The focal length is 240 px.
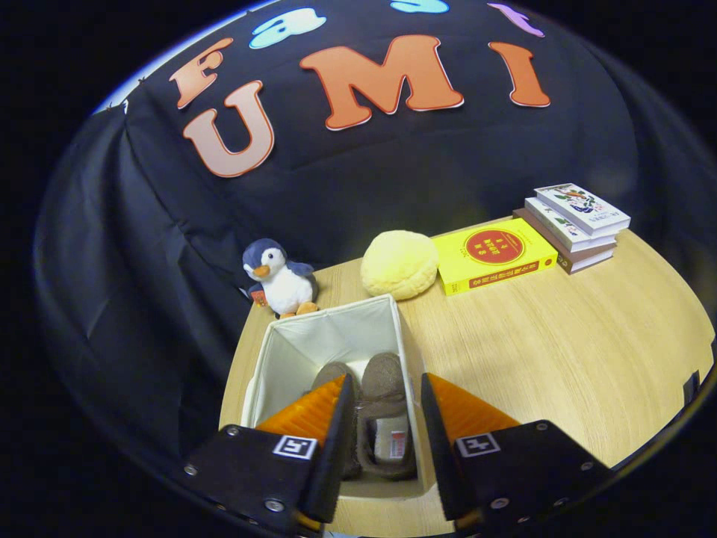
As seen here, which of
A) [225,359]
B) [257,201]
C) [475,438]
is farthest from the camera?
[225,359]

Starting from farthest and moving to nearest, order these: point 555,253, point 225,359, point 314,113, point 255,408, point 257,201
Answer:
point 225,359, point 257,201, point 314,113, point 555,253, point 255,408

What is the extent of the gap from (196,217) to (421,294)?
848mm

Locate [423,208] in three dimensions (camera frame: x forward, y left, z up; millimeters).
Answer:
(690, -190, 210)

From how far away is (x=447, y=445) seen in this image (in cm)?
6.1

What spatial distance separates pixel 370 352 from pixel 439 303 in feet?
0.606

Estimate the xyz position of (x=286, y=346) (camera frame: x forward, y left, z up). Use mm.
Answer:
(351, 114, -134)

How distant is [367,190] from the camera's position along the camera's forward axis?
26.43 inches

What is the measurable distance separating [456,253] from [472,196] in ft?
0.907

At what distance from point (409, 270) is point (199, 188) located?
31.12 inches

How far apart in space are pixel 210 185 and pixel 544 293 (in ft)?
3.325

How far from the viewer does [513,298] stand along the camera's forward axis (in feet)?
1.333

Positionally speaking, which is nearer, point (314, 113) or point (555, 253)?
point (555, 253)

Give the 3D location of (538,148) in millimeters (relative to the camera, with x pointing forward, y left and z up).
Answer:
(507, -527, 438)

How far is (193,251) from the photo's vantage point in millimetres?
811

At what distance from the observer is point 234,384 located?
0.458 m

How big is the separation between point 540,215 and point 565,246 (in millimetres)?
136

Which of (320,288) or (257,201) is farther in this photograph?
(257,201)

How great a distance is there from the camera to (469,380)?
0.308 metres

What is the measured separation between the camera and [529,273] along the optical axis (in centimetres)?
43.7

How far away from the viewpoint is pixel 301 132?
0.560m

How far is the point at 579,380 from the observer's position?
0.698 ft

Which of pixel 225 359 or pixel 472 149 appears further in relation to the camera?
pixel 225 359
